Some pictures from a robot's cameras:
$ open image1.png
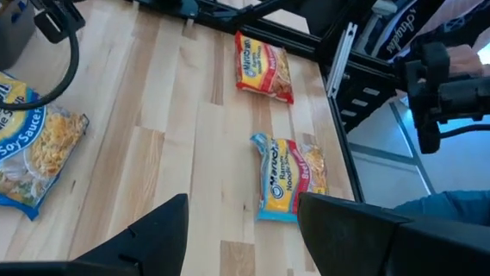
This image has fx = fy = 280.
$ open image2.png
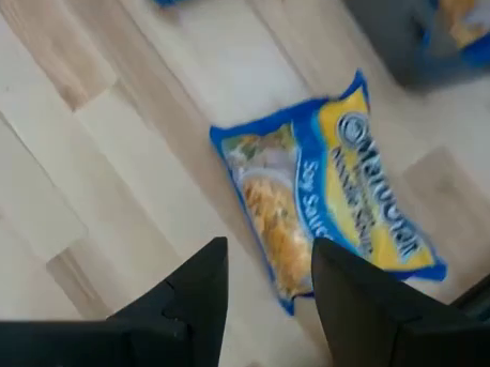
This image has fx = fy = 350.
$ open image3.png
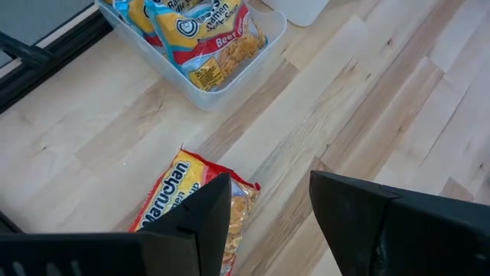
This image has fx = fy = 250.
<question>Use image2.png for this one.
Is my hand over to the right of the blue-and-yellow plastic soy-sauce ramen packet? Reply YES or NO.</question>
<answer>NO</answer>
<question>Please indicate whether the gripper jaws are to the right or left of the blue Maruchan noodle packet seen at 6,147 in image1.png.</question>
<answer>right</answer>
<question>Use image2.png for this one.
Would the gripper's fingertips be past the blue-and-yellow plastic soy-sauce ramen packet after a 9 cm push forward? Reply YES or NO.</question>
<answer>NO</answer>
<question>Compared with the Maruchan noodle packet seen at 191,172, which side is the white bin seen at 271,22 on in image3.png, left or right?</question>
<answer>right</answer>
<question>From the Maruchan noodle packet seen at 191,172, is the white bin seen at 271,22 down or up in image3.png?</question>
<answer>up</answer>
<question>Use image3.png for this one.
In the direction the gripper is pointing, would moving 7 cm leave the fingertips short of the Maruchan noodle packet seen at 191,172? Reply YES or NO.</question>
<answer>YES</answer>
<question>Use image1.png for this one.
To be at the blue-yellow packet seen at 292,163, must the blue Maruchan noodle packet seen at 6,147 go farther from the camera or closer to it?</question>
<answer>farther</answer>
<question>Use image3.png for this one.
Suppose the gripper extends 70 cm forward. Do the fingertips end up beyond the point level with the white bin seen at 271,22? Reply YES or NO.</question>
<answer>YES</answer>
